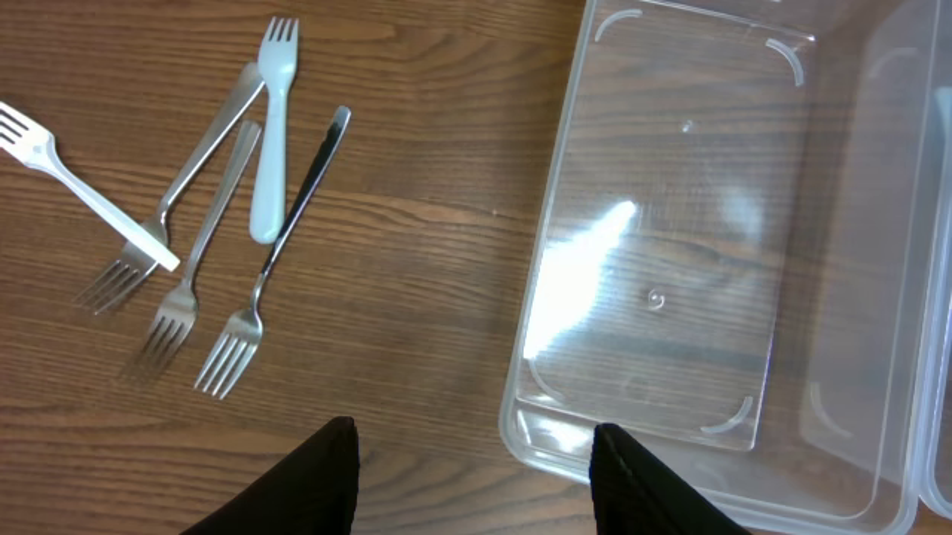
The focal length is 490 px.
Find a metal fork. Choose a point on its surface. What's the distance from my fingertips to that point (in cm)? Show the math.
Where the fingertips would meet: pixel (472, 439), depth ≈ 9.5 cm
Metal fork: pixel (176, 314), depth ≈ 30.8 cm
Forward = object depth - fingertip depth = 30.8 - 9.5 = 21.3 cm
Right of the fingertips ≈ -19.2 cm
Down from the fingertips ≈ -0.5 cm
Distance = √(forward² + right² + down²) = √(21.3² + (-19.2)² + (-0.5)²) = 28.7 cm
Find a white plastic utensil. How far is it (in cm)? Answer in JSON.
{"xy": [278, 43], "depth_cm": 32.3}
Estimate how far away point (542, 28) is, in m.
0.335
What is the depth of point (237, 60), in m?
0.329
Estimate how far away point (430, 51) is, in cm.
33.2
